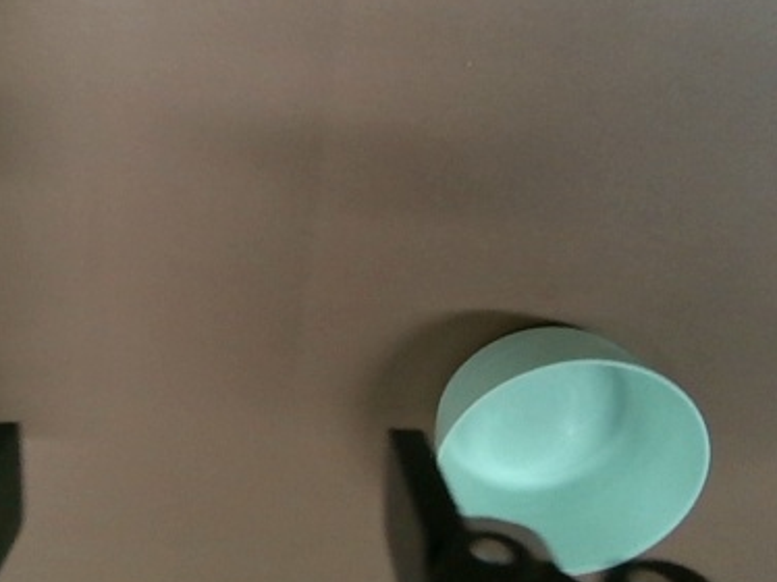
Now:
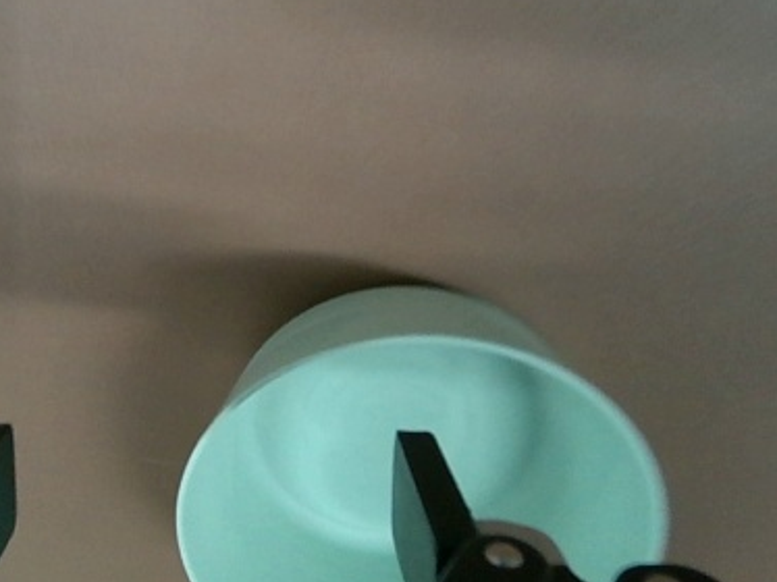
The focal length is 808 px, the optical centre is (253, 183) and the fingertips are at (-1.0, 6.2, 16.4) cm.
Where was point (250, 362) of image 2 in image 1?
[441, 400]
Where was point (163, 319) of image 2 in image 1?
[386, 374]
